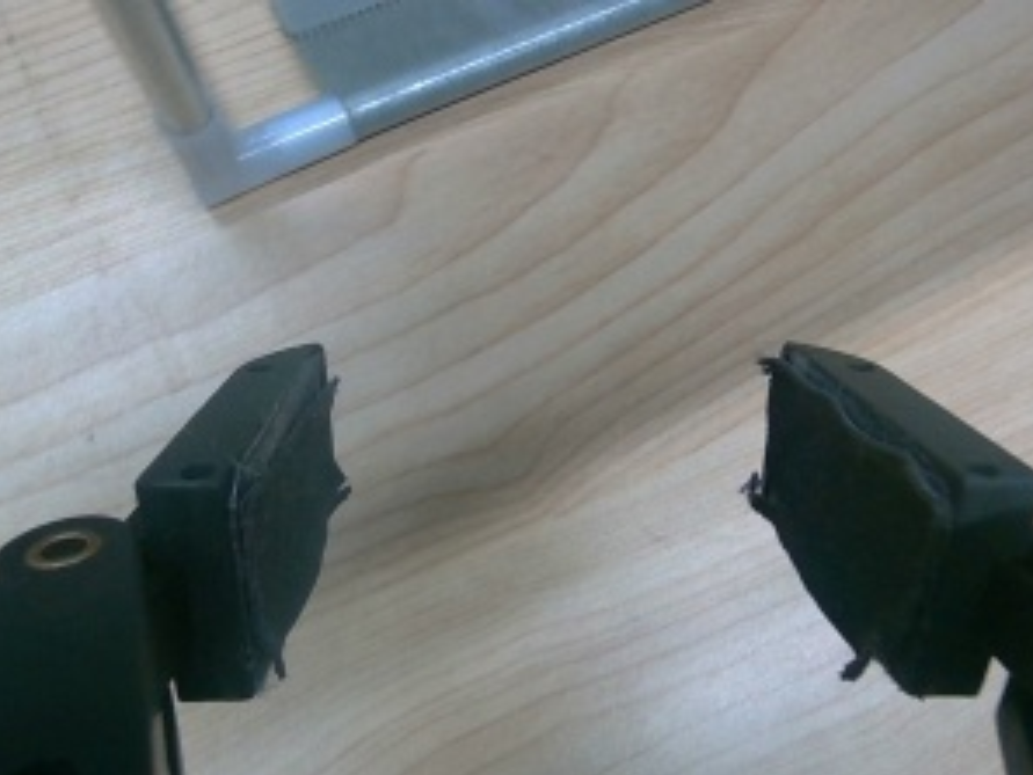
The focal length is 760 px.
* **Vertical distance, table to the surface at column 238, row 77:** 0.0 cm
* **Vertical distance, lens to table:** 15.6 cm
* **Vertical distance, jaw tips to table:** 5.2 cm
